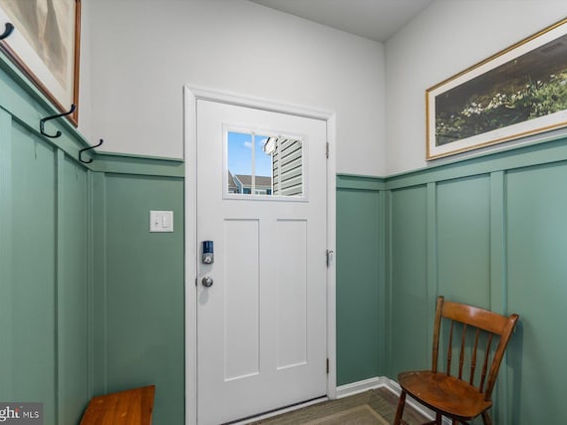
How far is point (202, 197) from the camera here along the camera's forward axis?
1.74m

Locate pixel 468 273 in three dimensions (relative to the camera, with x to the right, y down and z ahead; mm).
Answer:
(1065, 348, 1612)

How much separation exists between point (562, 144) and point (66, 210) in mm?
2078

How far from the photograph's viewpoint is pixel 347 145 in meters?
2.14

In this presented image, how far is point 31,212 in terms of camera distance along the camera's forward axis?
2.86 ft

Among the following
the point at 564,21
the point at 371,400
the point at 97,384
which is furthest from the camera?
the point at 371,400

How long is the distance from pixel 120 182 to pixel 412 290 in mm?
1963

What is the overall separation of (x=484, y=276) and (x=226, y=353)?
1.56m

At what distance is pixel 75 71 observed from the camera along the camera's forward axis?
1238mm

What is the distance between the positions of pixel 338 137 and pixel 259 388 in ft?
5.90

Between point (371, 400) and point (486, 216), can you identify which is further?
point (371, 400)

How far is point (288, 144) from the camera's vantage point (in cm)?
199

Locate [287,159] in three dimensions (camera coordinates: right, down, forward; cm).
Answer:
(3, -36, 198)

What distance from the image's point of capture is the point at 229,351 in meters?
1.79

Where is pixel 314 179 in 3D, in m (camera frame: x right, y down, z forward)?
(0.22, -0.23, 2.02)

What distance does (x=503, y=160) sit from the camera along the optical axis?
4.66 feet

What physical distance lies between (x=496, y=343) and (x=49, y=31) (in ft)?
7.57

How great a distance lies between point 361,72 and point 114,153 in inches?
71.1

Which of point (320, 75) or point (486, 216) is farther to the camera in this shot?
point (320, 75)

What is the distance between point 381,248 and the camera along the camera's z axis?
2.21 m

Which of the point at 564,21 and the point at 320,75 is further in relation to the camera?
the point at 320,75

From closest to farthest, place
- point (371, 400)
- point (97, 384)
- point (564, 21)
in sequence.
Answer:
point (564, 21)
point (97, 384)
point (371, 400)

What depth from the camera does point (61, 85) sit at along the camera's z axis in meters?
1.08
